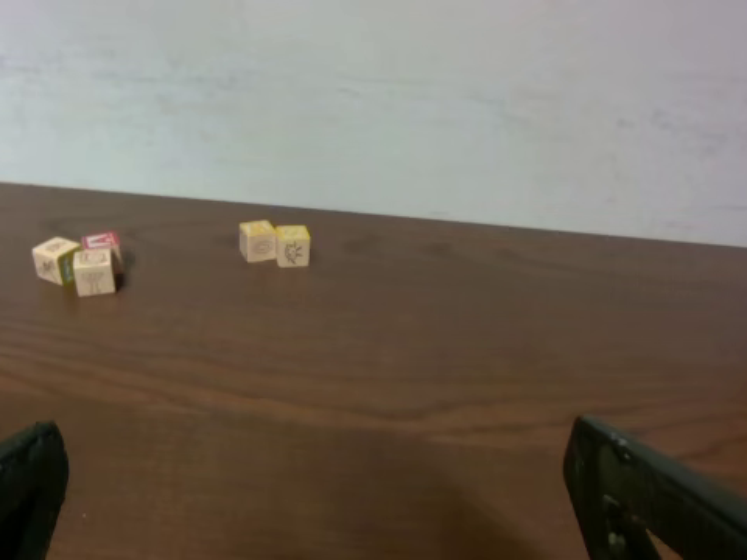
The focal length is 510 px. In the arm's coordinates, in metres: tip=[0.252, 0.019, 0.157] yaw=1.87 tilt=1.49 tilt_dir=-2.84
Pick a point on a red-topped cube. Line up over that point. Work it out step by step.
Red-topped cube: pixel (105, 240)
Going straight down, the gripper lands: below the picture
Offset right in the picture ≈ -0.179 m
Offset up in the picture ≈ 0.341 m
Picture right, in the arm's axes = (cos(yaw), sin(yaw)) = (cos(1.87), sin(1.87)) = (-0.295, 0.956)
Picture up, in the arm's axes = (-sin(yaw), cos(yaw)) = (-0.956, -0.295)
Move = offset right * picture right + offset up * picture up = -0.179 * (-0.295, 0.956) + 0.341 * (-0.956, -0.295) = (-0.273, -0.272) m
Target = tip + move = (0.252, 0.019) + (-0.273, -0.272) = (-0.021, -0.253) m
Length of the move = sqrt((-0.273)^2 + (-0.272)^2) = 0.385 m
Lined up before moving (within 0.02 m)? 0.385 >= 0.02, so no
